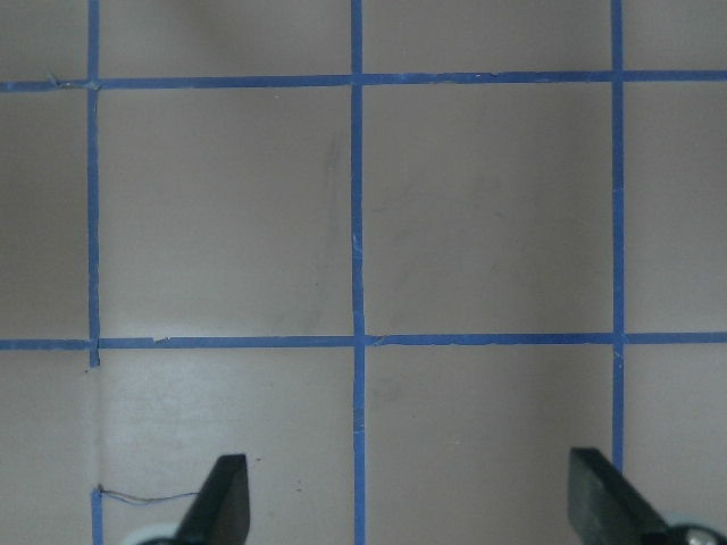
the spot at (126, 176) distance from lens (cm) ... 48.8
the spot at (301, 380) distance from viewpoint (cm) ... 49.1
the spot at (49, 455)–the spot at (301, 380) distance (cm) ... 24.9
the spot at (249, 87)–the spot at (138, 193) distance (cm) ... 14.2
